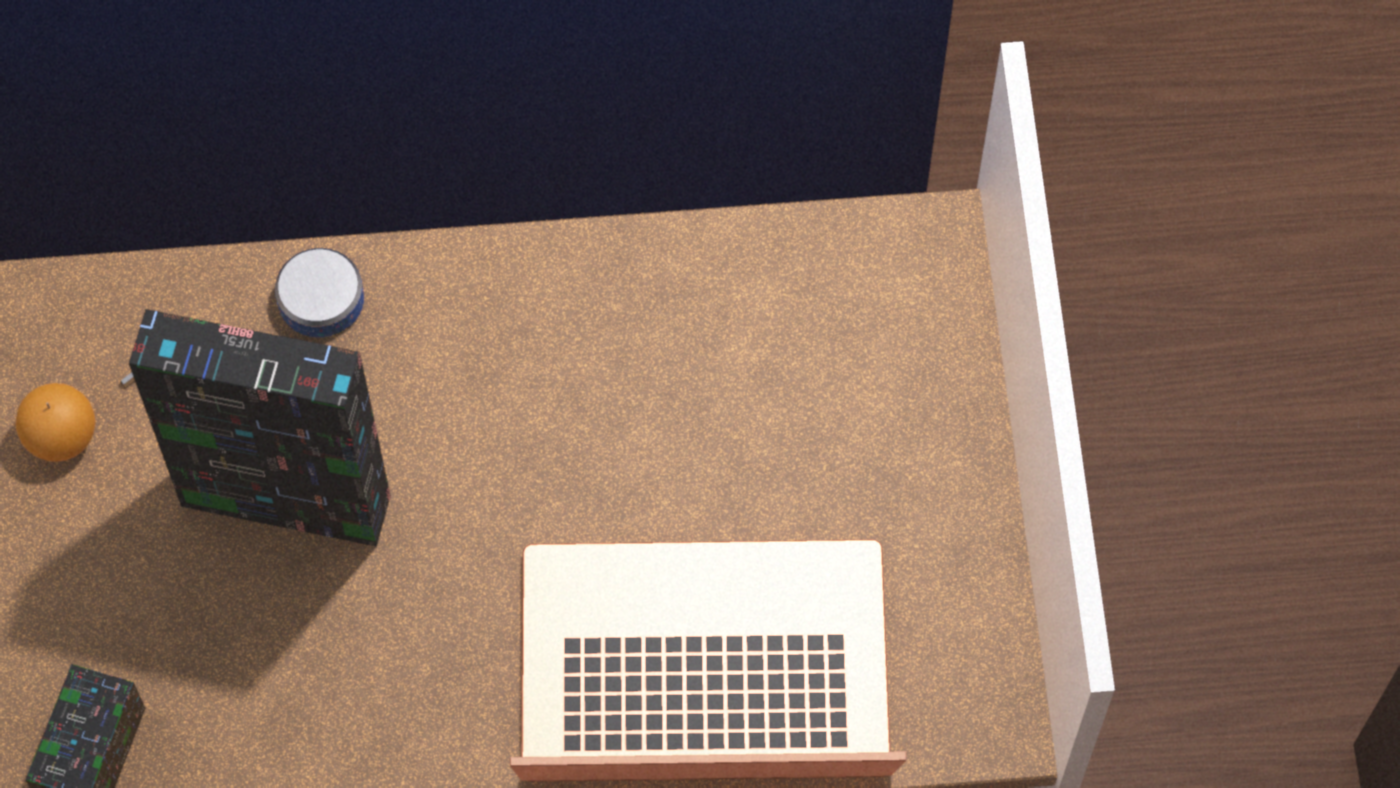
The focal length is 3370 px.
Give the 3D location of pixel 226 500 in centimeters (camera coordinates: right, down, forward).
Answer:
(-44.7, 10.1, 318.1)

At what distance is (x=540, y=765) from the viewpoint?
290.1 centimetres

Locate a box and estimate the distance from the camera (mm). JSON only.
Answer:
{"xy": [263, 426], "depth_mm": 2988}

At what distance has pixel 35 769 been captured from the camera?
3040 mm

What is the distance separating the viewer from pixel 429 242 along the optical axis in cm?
334.1

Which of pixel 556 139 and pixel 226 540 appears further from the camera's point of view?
pixel 556 139

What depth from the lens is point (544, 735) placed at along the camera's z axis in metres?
3.121

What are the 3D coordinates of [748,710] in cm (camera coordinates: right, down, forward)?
(4.5, 29.4, 313.2)

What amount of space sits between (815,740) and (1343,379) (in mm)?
1295

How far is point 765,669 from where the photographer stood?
3.148m

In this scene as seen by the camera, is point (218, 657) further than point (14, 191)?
No

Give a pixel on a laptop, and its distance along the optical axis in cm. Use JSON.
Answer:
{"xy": [704, 661], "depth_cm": 315.1}

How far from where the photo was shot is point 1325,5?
4.379 meters

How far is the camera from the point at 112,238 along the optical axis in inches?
156.42

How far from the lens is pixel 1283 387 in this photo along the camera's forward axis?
415.8cm

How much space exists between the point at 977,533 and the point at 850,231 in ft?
1.123

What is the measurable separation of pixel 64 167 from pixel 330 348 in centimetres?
98.7

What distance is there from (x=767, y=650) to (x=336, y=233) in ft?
3.540

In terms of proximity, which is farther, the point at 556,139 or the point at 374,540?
the point at 556,139
